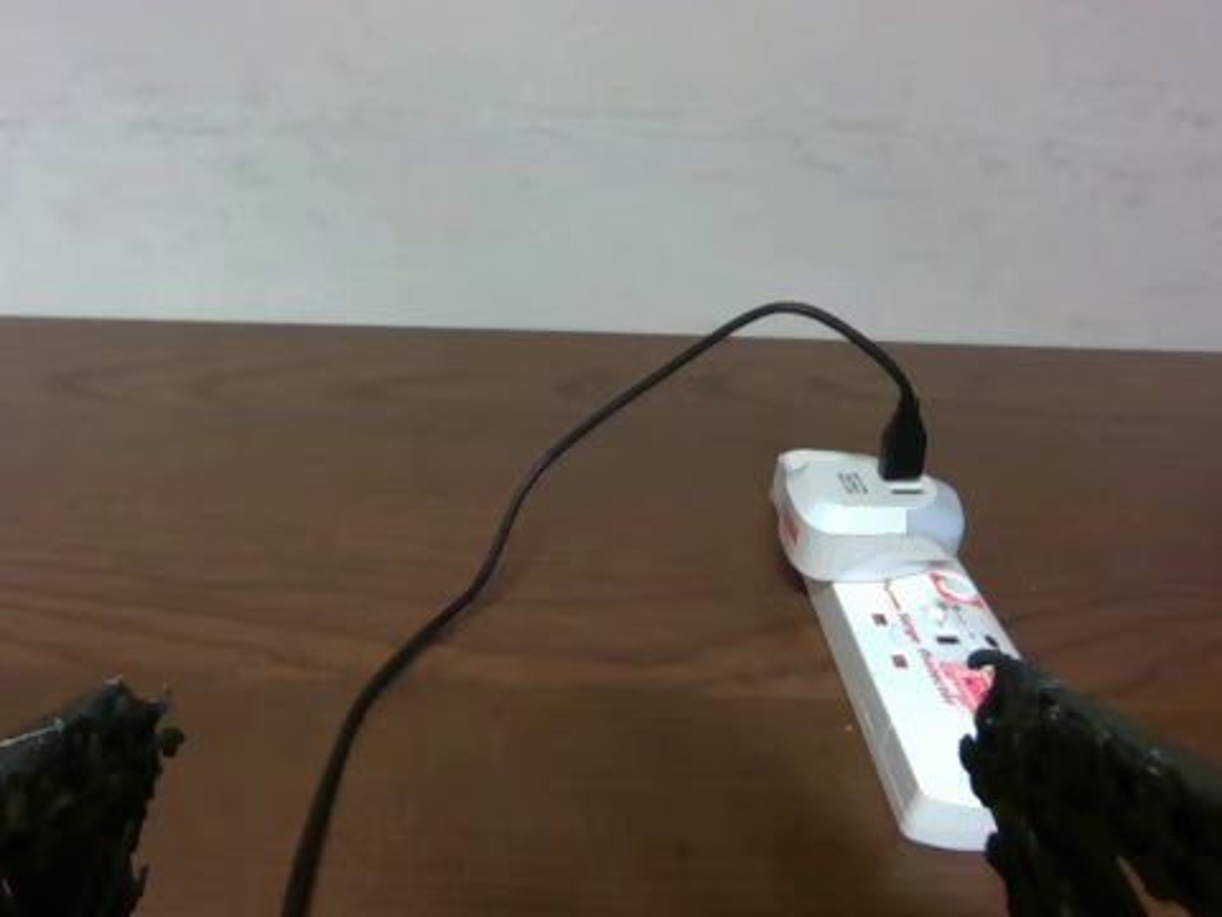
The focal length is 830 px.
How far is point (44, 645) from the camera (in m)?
0.337
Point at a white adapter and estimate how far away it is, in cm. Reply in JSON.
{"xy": [869, 531], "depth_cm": 33.5}
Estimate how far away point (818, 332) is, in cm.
62.1
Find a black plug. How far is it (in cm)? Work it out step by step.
Pixel: (902, 434)
Endpoints: (902, 398), (902, 480)
Size in pixels = 480 − 398 = 82 px
True size ≈ 3.6 cm
Distance from the camera = focal length × true size ÷ size in pixels = 830 × 3.6 ÷ 82 = 36.4 cm
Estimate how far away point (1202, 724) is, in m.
0.313
